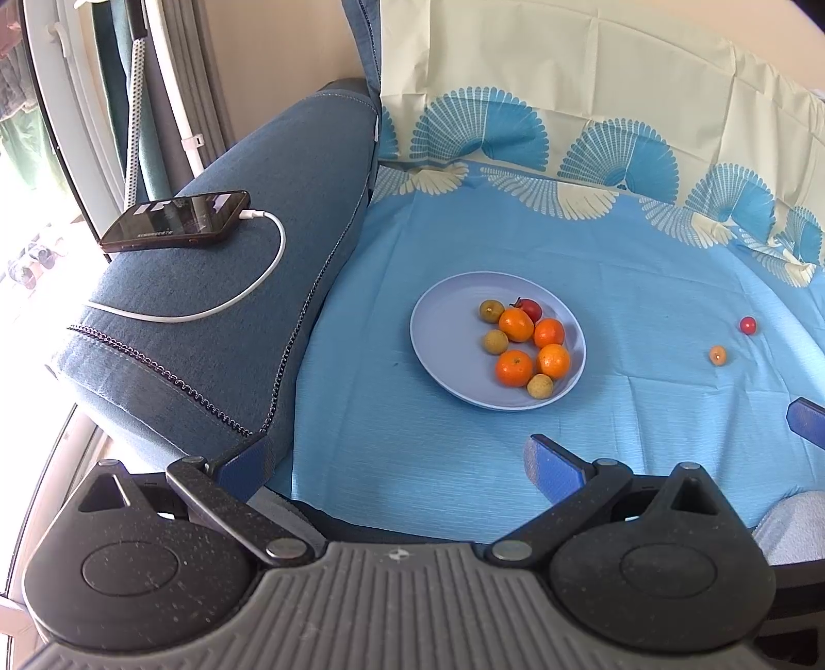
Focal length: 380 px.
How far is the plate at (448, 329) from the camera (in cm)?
42.0
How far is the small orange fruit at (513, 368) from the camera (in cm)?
39.0
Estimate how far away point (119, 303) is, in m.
0.248
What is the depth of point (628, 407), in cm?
36.6
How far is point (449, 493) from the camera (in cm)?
32.2
